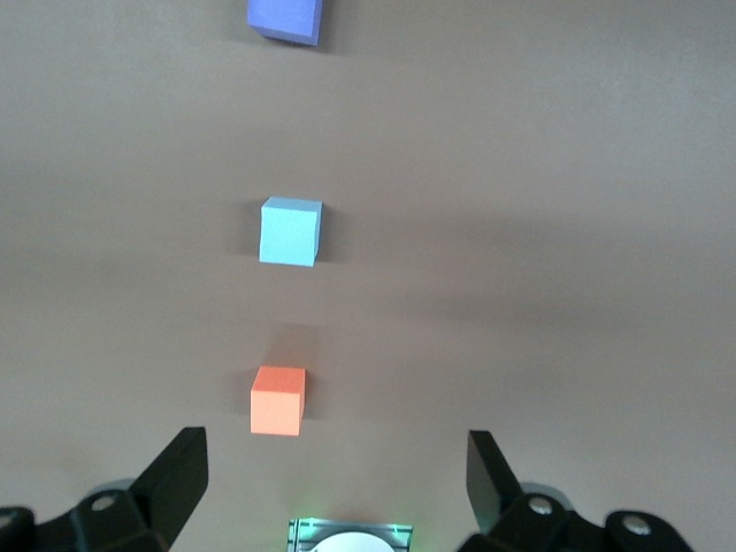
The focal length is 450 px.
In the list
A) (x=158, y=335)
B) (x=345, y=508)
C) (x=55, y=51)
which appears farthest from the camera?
(x=345, y=508)

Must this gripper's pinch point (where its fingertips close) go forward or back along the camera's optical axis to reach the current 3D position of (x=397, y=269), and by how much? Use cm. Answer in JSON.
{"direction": "forward", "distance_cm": 39.2}

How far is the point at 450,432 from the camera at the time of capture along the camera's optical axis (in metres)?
0.647

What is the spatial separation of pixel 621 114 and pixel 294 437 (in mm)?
590

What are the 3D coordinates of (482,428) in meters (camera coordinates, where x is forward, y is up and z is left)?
(0.646, -0.219, -0.162)

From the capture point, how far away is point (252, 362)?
1.951 ft

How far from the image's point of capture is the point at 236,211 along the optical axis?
52.3cm

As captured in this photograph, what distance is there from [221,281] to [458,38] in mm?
389

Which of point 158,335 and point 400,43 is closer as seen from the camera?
point 400,43

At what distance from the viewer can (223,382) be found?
60.3 cm

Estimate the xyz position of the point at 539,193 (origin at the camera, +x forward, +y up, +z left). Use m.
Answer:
(0.529, 0.100, -0.201)

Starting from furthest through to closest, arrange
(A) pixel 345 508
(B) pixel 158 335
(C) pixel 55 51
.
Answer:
(A) pixel 345 508 → (B) pixel 158 335 → (C) pixel 55 51

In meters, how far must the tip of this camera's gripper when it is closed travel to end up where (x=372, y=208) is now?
0.392

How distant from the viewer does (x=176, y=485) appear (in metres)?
0.126

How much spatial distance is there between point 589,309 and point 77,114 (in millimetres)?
655

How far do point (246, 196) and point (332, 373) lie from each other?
25.8cm

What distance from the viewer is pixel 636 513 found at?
0.329 feet

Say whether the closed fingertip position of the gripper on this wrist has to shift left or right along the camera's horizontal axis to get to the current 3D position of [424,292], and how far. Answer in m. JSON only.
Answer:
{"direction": "right", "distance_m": 0.080}

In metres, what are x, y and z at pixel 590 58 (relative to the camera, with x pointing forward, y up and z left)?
(0.480, 0.239, -0.239)

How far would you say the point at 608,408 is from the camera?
2.106 ft

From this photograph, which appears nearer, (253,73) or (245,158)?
(253,73)

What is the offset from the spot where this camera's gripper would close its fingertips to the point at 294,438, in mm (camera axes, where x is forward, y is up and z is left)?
(477, -172, 99)

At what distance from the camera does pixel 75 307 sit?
55.7 centimetres

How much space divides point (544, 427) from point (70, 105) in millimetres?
728

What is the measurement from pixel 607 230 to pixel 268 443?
0.541m

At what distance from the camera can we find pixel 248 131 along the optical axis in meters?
0.493

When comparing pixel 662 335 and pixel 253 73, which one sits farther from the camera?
pixel 662 335
